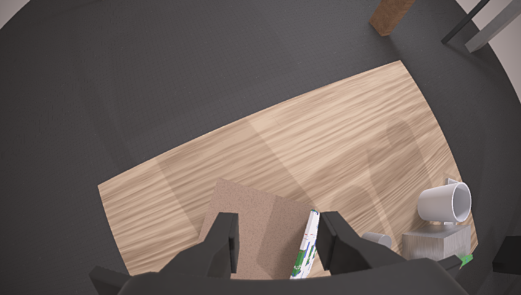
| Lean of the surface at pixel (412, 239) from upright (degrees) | 0 deg |
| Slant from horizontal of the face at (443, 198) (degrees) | 89 deg |
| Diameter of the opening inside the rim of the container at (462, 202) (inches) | 2.5 inches |
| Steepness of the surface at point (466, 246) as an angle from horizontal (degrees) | 0 deg |
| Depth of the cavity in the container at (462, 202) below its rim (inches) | 3.4 inches |
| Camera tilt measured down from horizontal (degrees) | 75 deg |
